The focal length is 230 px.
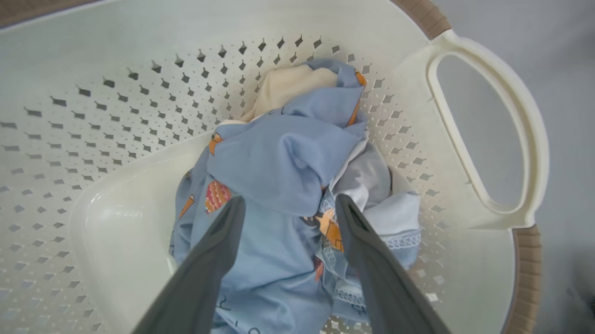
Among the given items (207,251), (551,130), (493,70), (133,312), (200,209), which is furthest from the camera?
(551,130)

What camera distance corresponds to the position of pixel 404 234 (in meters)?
0.133

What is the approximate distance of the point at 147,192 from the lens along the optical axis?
7.91 inches

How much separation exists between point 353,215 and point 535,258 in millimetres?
117

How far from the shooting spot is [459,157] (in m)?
0.138

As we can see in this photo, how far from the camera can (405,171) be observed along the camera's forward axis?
0.560ft

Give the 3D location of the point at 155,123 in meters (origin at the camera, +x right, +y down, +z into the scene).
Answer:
(-0.097, -0.027, 0.160)

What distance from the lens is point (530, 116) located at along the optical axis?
0.106 m

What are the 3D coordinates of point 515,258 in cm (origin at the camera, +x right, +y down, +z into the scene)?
(12.6, 5.5, 12.7)

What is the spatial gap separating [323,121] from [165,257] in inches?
6.98

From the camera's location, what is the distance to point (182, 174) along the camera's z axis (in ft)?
0.681

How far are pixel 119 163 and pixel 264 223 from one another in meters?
0.133

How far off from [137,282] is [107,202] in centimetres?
7.1

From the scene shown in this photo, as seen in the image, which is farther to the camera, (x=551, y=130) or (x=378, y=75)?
(x=551, y=130)

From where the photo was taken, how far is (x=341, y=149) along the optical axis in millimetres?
141

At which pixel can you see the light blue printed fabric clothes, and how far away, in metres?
(279, 163), 0.124 metres

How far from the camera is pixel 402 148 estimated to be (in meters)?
0.166

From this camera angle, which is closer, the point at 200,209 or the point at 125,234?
the point at 200,209
